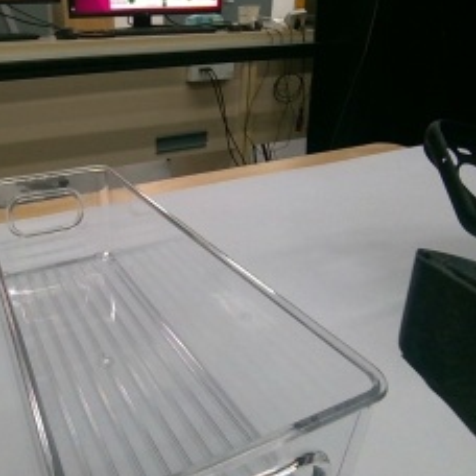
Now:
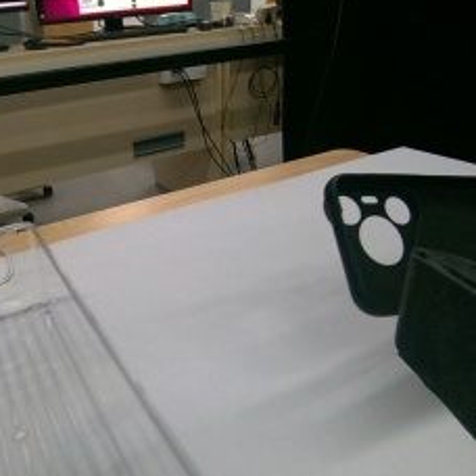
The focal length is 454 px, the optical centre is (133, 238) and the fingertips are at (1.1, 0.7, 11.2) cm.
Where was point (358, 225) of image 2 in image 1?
[457, 170]
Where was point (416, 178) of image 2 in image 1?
out of view
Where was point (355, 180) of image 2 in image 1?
[453, 129]
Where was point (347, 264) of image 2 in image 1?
[455, 198]
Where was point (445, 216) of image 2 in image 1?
out of view
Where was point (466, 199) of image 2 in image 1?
out of view
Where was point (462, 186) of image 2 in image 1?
out of view
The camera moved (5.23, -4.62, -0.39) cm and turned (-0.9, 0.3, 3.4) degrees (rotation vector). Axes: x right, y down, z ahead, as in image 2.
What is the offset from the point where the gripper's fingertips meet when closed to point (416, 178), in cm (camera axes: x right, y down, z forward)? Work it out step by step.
In image 1: out of view, so can't triangulate
Depth ≈ 26.4 cm
Right of the camera ≈ 16.7 cm
Down from the camera ≈ -3.6 cm
Offset = (right, down, depth) - fingertips = (16.7, -3.6, 26.4) - (1.1, 0.7, 11.2) = (15.6, -4.3, 15.2) cm
Between the fingers? no
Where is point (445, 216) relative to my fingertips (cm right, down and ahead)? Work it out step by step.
In image 1: out of view, so can't triangulate
Depth ≈ 26.3 cm
Right of the camera ≈ 18.3 cm
Down from the camera ≈ -1.3 cm
Offset = (right, down, depth) - fingertips = (18.3, -1.3, 26.3) - (1.1, 0.7, 11.2) = (17.2, -2.0, 15.1) cm
Between the fingers? no
